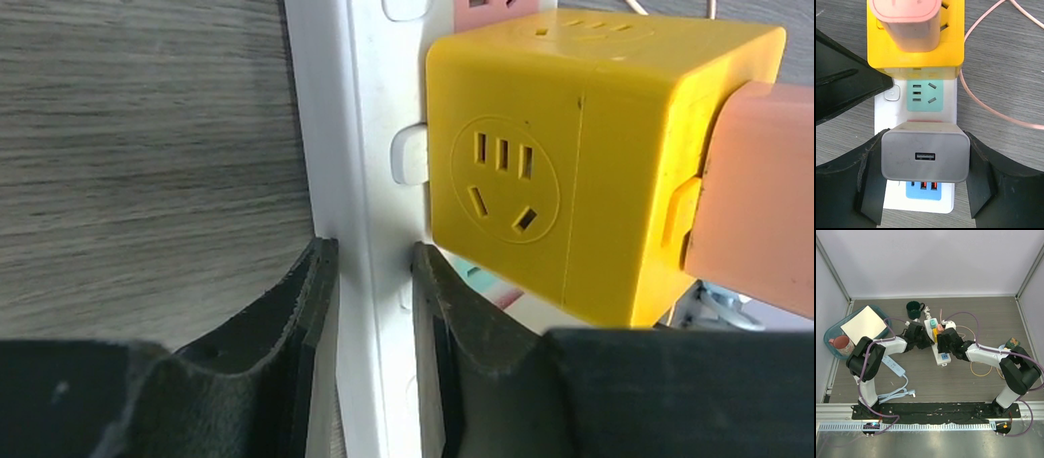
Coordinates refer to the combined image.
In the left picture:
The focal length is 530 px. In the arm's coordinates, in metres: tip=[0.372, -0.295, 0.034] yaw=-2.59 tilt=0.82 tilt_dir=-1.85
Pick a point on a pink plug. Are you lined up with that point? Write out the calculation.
Pink plug: at (761, 199)
Spot straight below the gripper: (373, 252)
Offset right in the picture ≈ 0.033 m
Offset up in the picture ≈ 0.033 m
Picture right, in the arm's axes = (cos(yaw), sin(yaw)) = (cos(-2.59), sin(-2.59)) = (-0.852, -0.524)
Picture up, in the arm's axes = (-sin(yaw), cos(yaw)) = (0.524, -0.852)
Move = offset right · picture right + offset up · picture up = 0.033 · (-0.852, -0.524) + 0.033 · (0.524, -0.852) = (-0.011, -0.045) m
New position = tip + move = (0.372, -0.295) + (-0.011, -0.045) = (0.361, -0.340) m
Length of the move = √((-0.011)² + (-0.045)²) = 0.046 m
Lined up (within 0.02 m)? 0.046 ≥ 0.02, so no
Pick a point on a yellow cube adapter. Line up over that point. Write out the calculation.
Yellow cube adapter: at (559, 186)
Spot straight below the gripper: (373, 252)
Offset right in the picture ≈ 0.011 m
Offset up in the picture ≈ 0.032 m
Picture right, in the arm's axes = (cos(yaw), sin(yaw)) = (cos(-2.59), sin(-2.59)) = (-0.852, -0.524)
Picture up, in the arm's axes = (-sin(yaw), cos(yaw)) = (0.524, -0.852)
Move = offset right · picture right + offset up · picture up = 0.011 · (-0.852, -0.524) + 0.032 · (0.524, -0.852) = (0.007, -0.033) m
New position = tip + move = (0.372, -0.295) + (0.007, -0.033) = (0.379, -0.328) m
Length of the move = √(0.007² + (-0.033)²) = 0.034 m
Already lined up (within 0.02 m)? 0.034 ≥ 0.02, so no
